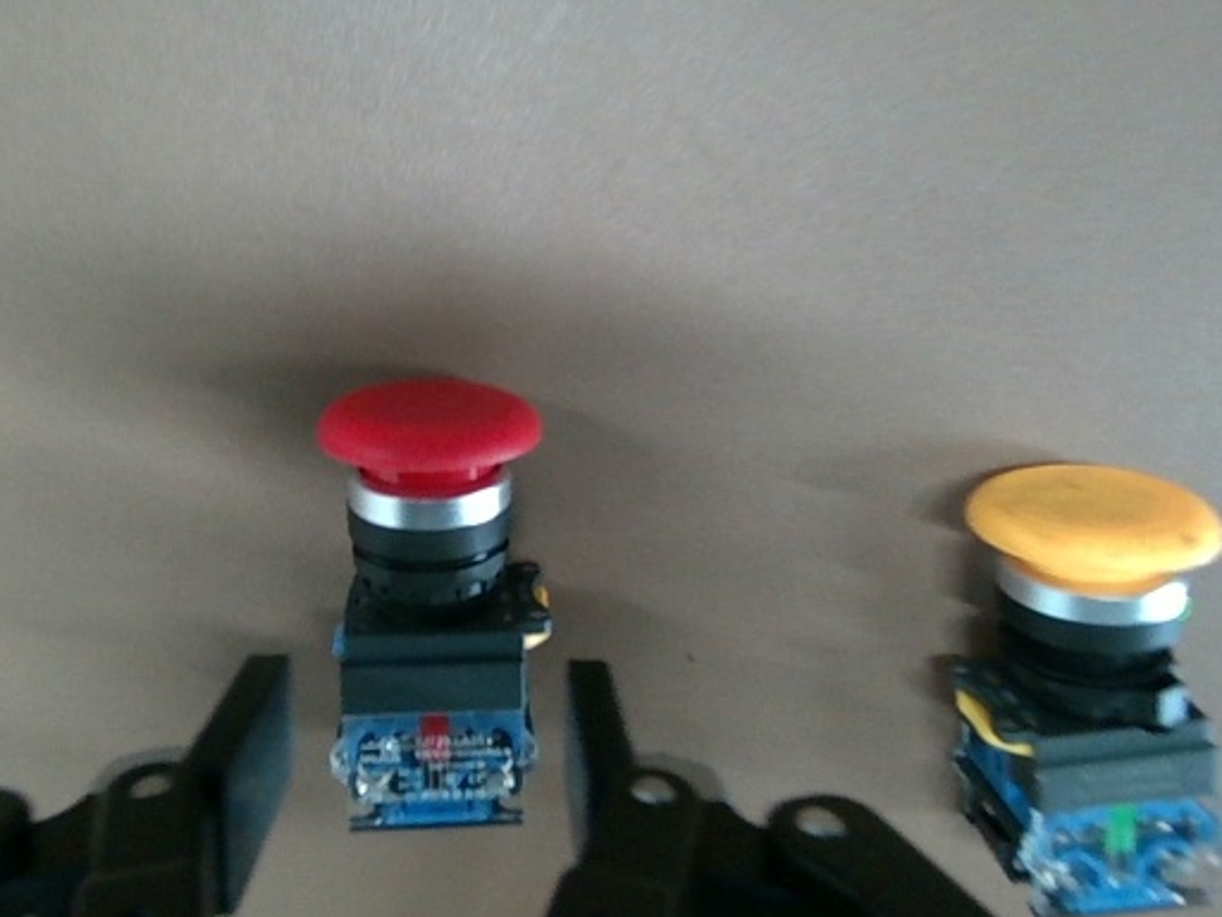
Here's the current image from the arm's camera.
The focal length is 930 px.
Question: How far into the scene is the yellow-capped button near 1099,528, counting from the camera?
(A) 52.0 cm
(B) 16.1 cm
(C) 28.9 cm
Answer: B

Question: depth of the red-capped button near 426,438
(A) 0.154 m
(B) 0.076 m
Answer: A

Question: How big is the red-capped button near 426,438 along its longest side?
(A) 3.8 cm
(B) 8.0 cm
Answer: A

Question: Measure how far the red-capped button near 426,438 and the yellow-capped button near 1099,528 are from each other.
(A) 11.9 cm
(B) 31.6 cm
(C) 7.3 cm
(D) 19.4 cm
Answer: A

